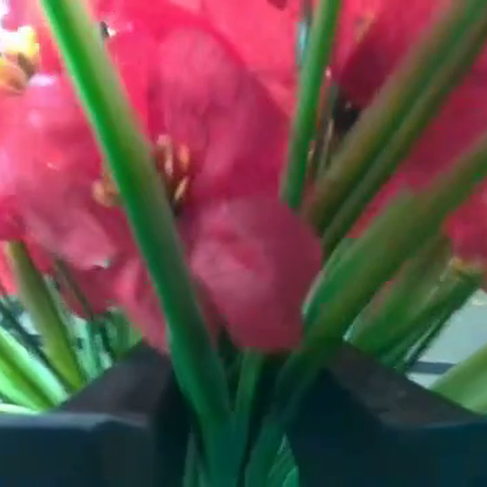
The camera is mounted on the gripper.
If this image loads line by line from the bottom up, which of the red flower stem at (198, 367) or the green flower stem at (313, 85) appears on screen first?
the red flower stem
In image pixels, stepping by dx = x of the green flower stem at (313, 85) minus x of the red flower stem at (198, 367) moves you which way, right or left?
right
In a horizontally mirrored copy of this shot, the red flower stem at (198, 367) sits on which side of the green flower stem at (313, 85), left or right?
right
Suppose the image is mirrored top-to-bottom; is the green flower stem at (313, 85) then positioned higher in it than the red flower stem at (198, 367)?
no
